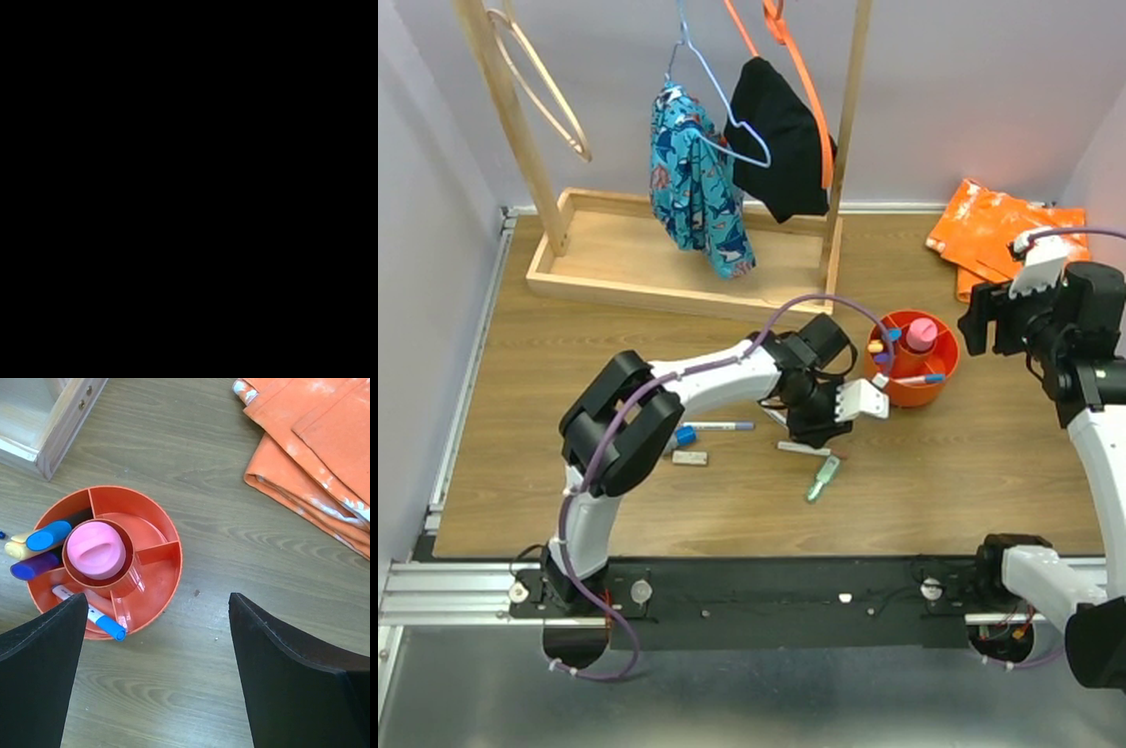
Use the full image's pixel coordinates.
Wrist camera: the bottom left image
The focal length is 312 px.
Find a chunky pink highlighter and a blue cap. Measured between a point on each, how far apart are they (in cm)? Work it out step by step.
Chunky pink highlighter: pixel (97, 548), depth ≈ 23.2 cm
Blue cap: pixel (111, 627), depth ≈ 27.1 cm
Gap in the image plane ≈ 6.7 cm
Depth gap = 27.1 - 23.2 = 3.9 cm
Straight-line distance = √(gap in the image plane² + depth gap²) = √(6.7² + 3.9²) = 7.8 cm
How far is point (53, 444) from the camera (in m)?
0.383
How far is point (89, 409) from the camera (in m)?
0.431
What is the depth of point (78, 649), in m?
0.136
